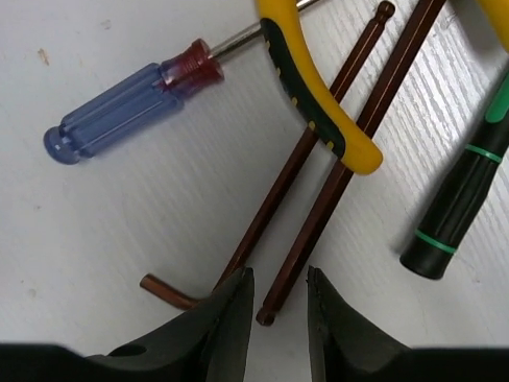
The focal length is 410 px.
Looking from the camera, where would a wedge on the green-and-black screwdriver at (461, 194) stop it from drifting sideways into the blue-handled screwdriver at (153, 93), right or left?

left

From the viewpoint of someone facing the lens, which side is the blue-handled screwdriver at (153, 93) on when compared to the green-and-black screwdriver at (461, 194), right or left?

right

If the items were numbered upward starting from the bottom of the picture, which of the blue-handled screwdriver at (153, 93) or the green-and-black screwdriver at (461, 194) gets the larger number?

the blue-handled screwdriver

